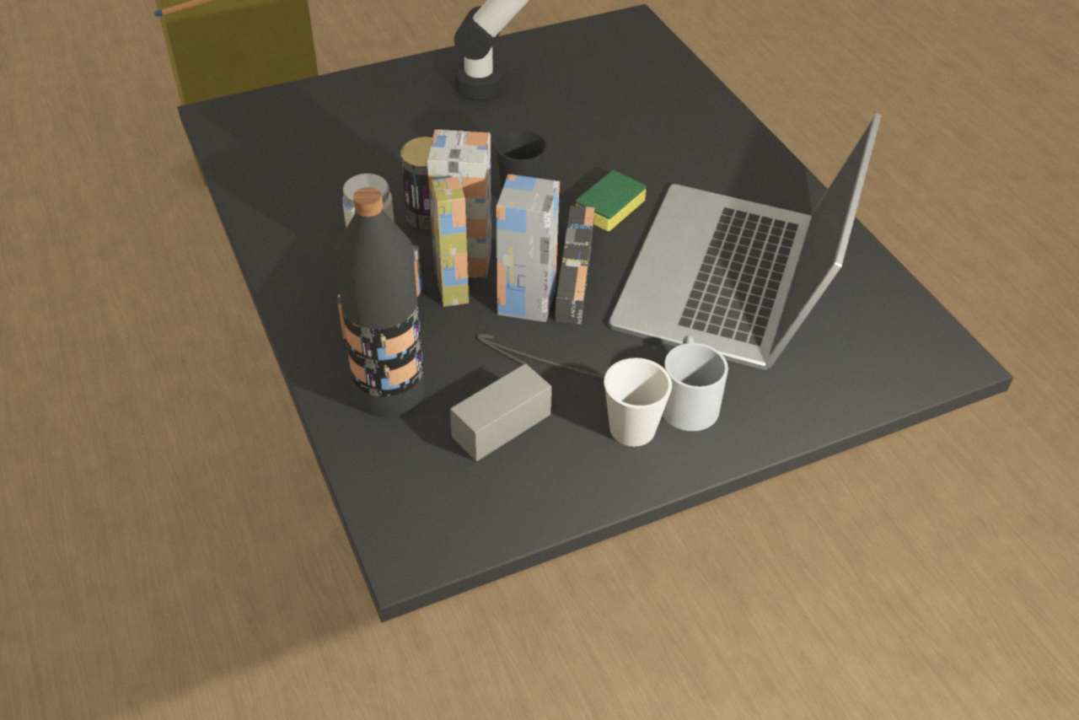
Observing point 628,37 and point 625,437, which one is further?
point 628,37

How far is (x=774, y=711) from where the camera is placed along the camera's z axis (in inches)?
78.52

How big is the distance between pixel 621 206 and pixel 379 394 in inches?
19.49

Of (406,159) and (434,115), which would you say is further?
(434,115)

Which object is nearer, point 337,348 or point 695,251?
point 337,348

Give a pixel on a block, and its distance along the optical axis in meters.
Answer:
(501,411), 1.347 meters

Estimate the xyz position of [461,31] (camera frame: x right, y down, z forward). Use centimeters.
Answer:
(-12.3, -51.8, 180.1)

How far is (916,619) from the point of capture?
6.975 feet

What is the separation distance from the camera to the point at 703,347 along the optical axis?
4.581ft

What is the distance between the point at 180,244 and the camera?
2809 mm

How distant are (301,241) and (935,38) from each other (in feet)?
8.55

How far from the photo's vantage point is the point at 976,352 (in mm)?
1504

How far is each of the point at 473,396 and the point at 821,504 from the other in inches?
45.99

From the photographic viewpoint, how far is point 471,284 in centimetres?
157.6

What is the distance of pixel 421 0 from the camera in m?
3.64

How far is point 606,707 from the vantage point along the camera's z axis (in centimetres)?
199.3

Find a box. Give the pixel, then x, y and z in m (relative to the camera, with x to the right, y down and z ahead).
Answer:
[527,247], at (-0.015, -0.142, 1.439)

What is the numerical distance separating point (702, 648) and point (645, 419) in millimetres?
884

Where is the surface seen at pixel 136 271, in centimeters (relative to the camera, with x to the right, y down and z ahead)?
(-96.5, -21.1, 273.9)
